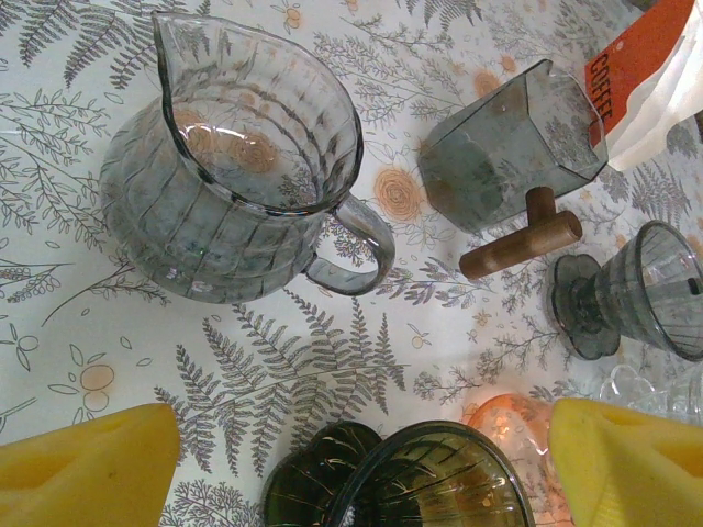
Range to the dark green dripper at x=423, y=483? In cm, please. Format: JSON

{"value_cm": 20.7}

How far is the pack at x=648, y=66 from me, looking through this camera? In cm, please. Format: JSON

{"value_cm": 41.6}

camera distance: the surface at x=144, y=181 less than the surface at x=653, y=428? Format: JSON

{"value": false}

